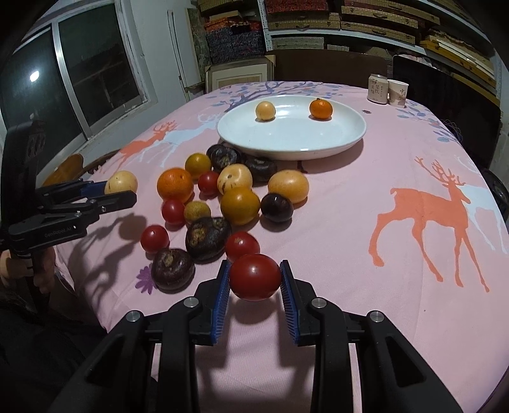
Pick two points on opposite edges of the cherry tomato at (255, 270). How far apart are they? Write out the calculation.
Real span ≈ 2.7 cm
Edge pixels: (255, 253), (255, 301)
Span in the image = 301 − 253 = 48 px
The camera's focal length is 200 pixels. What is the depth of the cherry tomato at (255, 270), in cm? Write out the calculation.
Distance from the camera = focal length × real span / span in the image = 200 × 2.7 / 48 = 11.2 cm
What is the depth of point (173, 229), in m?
0.210
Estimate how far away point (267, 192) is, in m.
0.228
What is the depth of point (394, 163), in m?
0.236
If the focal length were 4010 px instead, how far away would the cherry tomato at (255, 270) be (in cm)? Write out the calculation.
Distance from the camera = focal length × real span / span in the image = 4010 × 2.7 / 48 = 225.6 cm
